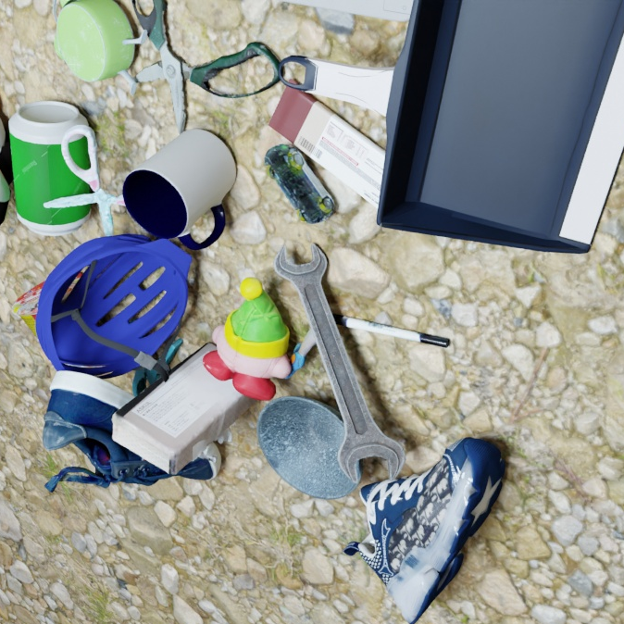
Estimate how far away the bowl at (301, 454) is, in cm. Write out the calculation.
Edge pixels: (268, 462), (358, 462)
True size ≈ 10.3 cm
Apparent size = 358 − 268 = 90 px
Focal length ≈ 850 px
Depth = focal length × true size ÷ apparent size = 850 × 10.3 ÷ 90 = 97.3 cm
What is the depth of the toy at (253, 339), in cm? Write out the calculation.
Edge pixels: (261, 282), (210, 374)
True size ≈ 11.6 cm
Apparent size = √((261 − 210)² + (374 − 282)²) = 105 px
Depth = focal length × true size ÷ apparent size = 850 × 11.6 ÷ 105 = 93.9 cm
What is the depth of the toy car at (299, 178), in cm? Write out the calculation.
Edge pixels: (273, 146), (325, 219)
True size ≈ 8.9 cm
Apparent size = √((325 − 273)² + (219 − 146)²) = 90 px
Depth = focal length × true size ÷ apparent size = 850 × 8.9 ÷ 90 = 84.1 cm
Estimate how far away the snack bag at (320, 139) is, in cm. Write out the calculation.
Edge pixels: (278, 102), (382, 180)
True size ≈ 12.3 cm
Apparent size = √((382 − 278)² + (180 − 102)²) = 130 px
Depth = focal length × true size ÷ apparent size = 850 × 12.3 ÷ 130 = 80.4 cm
